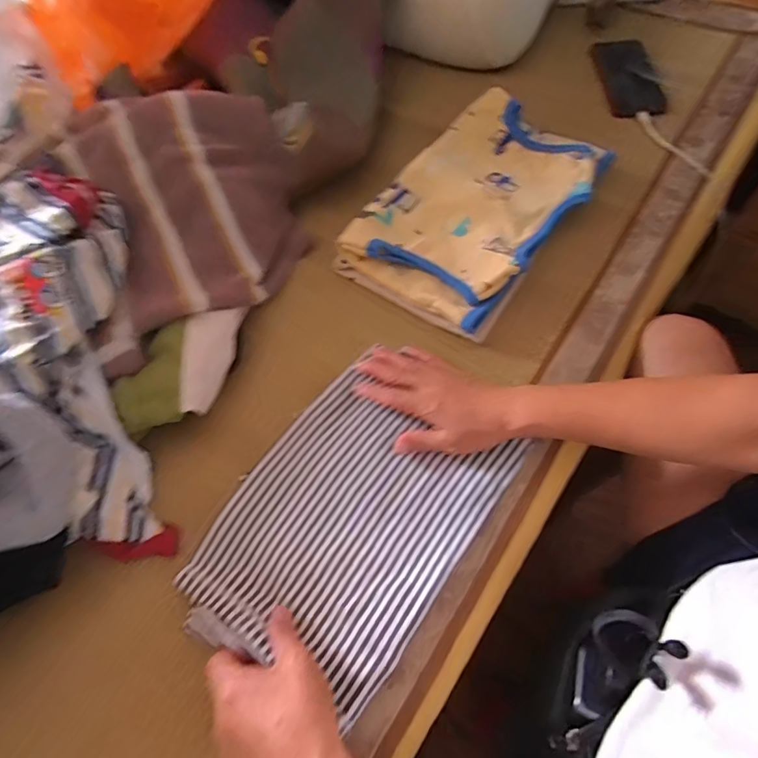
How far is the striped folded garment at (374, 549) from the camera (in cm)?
42.7
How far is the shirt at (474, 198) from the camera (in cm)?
58.3
